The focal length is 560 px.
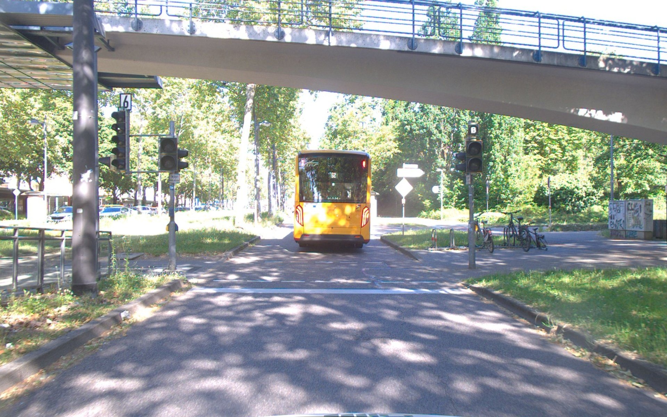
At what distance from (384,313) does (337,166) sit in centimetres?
1006

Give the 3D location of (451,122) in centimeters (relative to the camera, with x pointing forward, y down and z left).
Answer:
(5774, -815, -1157)

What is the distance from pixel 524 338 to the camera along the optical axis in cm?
675

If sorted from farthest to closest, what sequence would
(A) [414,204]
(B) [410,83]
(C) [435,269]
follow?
(A) [414,204] → (B) [410,83] → (C) [435,269]

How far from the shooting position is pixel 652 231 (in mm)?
20543

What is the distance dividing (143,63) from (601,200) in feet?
143

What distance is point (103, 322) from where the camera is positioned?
6.71 metres

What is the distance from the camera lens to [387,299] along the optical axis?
9.53 m

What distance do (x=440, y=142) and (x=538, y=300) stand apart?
4806 centimetres

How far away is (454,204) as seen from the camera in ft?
183

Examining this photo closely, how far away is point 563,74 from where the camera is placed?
15.7 metres

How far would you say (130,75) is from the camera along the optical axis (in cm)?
1589

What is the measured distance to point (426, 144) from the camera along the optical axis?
56.6 meters

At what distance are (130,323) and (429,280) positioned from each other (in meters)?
6.64

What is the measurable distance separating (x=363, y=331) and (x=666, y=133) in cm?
1386

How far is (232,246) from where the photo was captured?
18145 mm

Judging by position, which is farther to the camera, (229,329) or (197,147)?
(197,147)

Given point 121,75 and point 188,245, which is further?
point 188,245

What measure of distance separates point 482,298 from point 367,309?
2359 millimetres

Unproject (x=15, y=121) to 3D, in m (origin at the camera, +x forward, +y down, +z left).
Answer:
(55.70, -7.88, 32.17)

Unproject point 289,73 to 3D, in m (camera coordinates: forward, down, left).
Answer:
(15.01, -3.36, 1.34)

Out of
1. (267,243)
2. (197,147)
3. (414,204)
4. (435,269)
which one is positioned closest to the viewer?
(435,269)

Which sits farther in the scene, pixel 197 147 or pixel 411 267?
pixel 197 147
